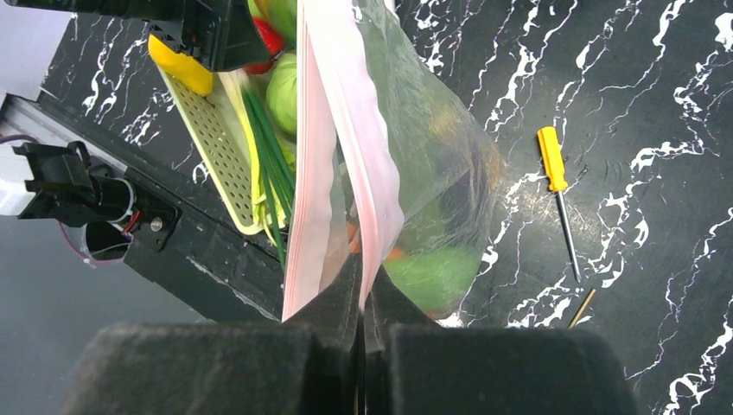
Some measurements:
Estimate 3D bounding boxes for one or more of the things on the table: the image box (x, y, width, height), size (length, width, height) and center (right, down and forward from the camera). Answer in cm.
yellow screwdriver: [538, 126, 43, 157]; [16.3, 1.8, 1.5]; [20.4, -0.4, 38.8] cm

